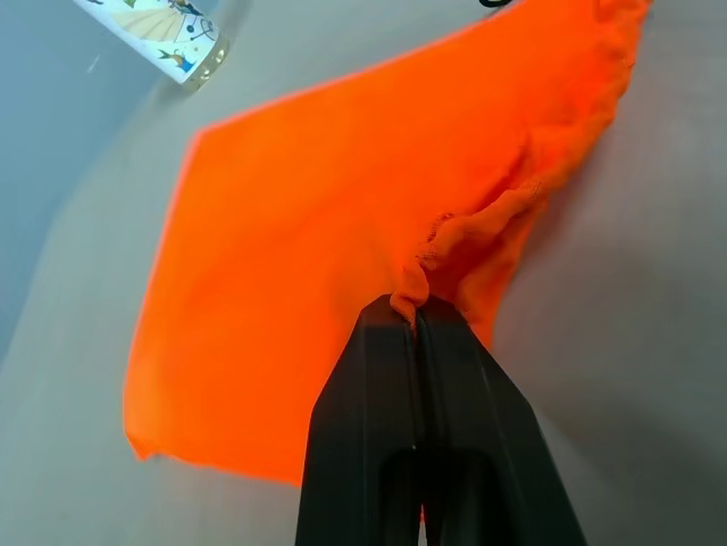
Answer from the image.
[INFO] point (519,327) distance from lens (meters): 0.10
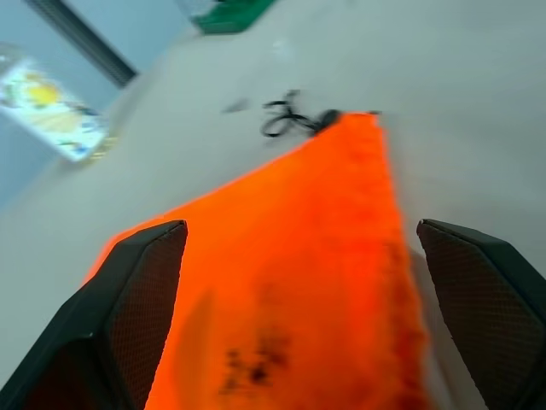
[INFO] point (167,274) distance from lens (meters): 0.09
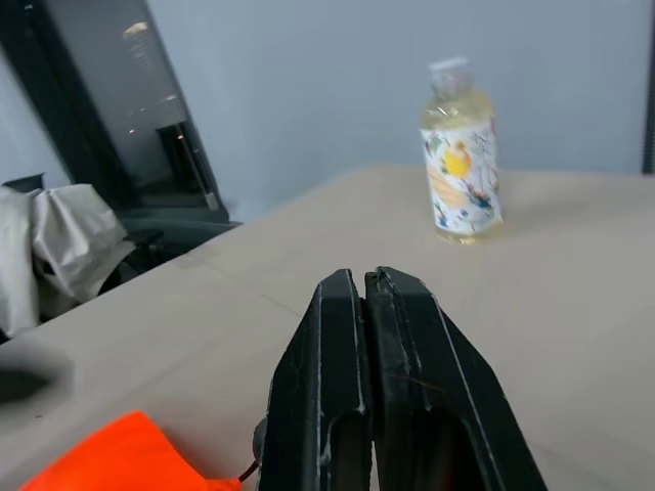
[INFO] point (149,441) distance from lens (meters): 0.26
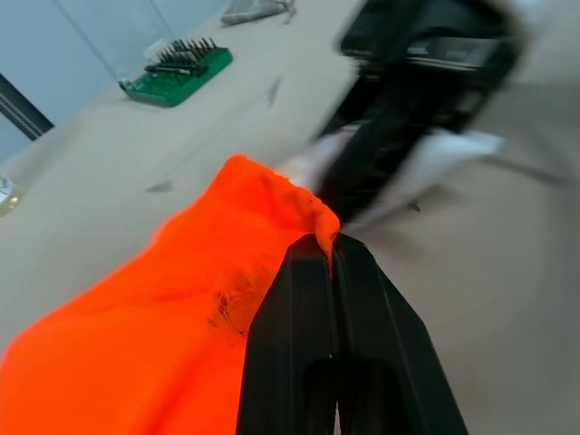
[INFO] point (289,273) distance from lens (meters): 0.07
